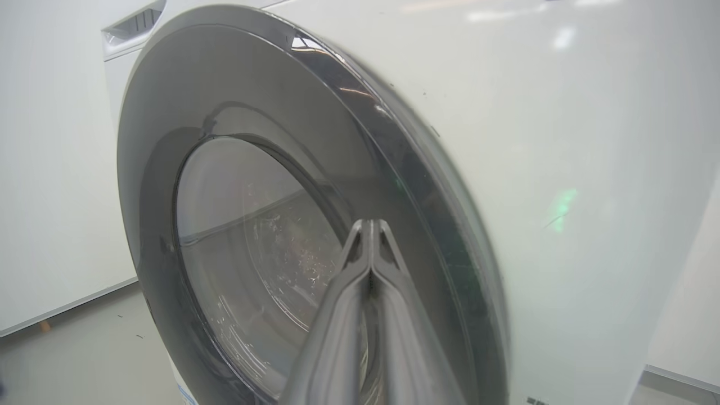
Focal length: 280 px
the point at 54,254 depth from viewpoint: 72 centimetres
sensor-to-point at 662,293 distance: 12 centimetres
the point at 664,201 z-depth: 11 centimetres
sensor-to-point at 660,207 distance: 12 centimetres
